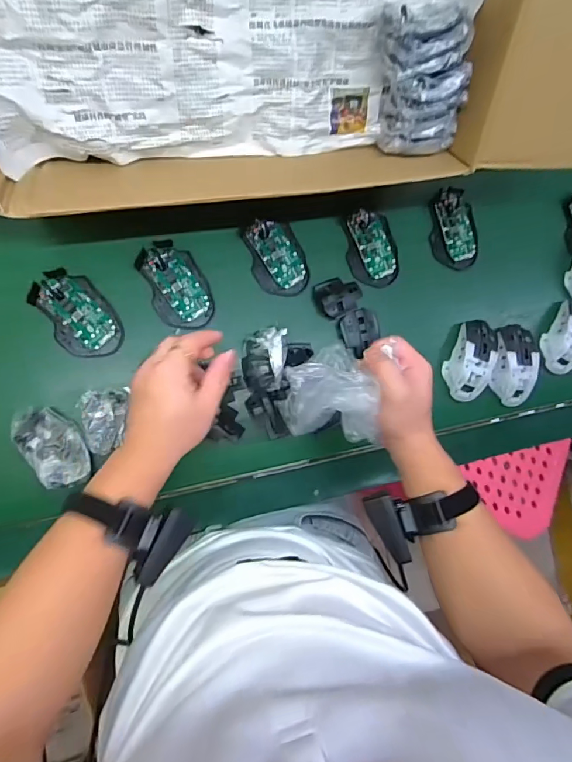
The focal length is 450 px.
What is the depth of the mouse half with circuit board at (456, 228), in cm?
65.6
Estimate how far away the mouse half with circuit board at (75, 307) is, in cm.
53.8
